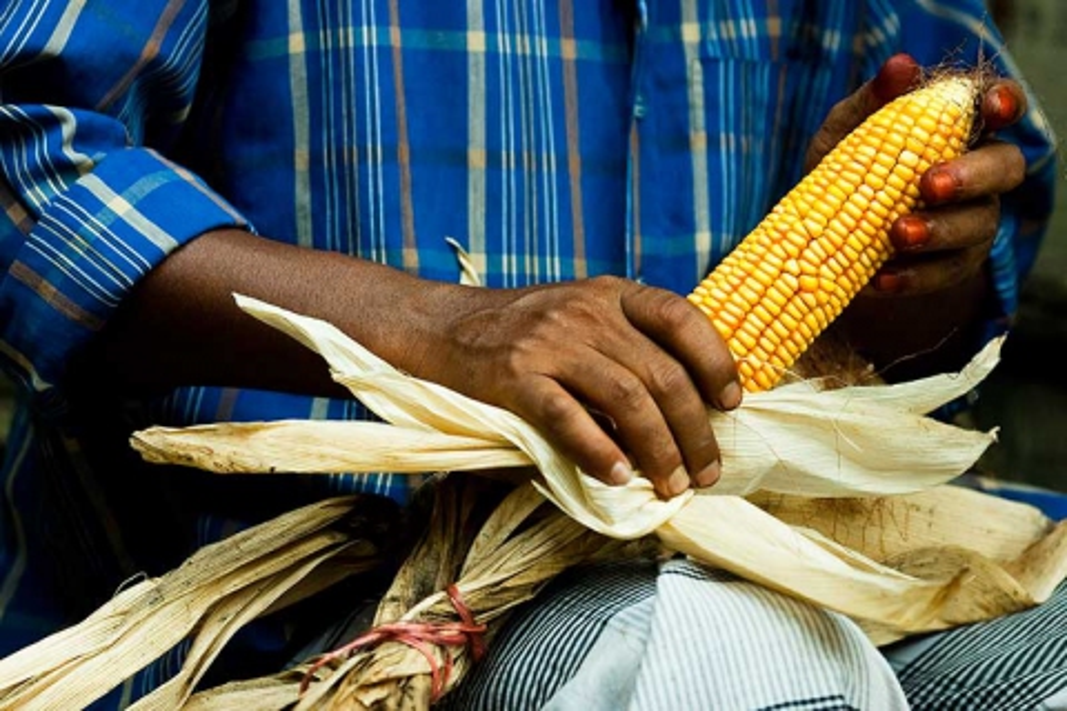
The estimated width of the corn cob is 4.4 cm.
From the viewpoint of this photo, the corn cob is 94.1 cm away.
